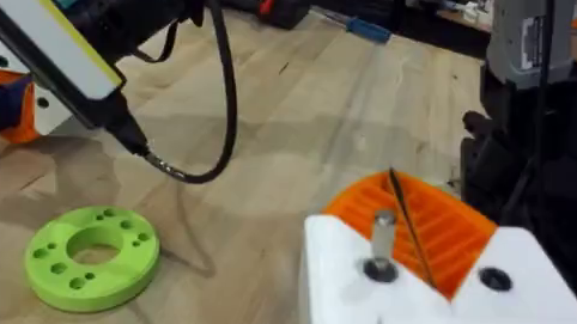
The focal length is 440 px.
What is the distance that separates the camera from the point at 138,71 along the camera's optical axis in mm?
589

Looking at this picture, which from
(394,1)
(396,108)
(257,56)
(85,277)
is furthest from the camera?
(394,1)

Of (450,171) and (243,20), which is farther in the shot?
(243,20)

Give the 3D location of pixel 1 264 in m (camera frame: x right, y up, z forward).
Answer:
(-0.208, -0.075, 0.314)

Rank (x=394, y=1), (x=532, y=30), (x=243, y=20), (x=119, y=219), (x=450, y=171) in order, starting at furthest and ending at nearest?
1. (x=394, y=1)
2. (x=243, y=20)
3. (x=450, y=171)
4. (x=532, y=30)
5. (x=119, y=219)

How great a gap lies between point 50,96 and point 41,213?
102mm

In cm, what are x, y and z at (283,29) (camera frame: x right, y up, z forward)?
(-1.0, 25.0, 82.1)

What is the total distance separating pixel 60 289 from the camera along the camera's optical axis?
286 mm

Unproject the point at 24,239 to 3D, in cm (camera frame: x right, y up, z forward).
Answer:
(-20.4, -6.0, 33.5)

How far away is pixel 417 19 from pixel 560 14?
102.4 centimetres

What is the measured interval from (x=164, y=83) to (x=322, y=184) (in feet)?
0.862

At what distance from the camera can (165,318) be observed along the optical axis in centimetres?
30.6

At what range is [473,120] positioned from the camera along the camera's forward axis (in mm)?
565

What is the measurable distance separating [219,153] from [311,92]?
0.213 metres

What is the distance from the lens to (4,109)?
385 mm

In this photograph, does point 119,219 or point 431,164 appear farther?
point 431,164

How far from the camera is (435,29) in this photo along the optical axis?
50.92 inches

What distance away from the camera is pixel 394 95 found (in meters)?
0.676

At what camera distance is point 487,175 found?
1.545ft

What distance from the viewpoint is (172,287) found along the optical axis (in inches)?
12.89

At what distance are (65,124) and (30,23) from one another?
0.261 m

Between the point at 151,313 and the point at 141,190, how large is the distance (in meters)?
0.133
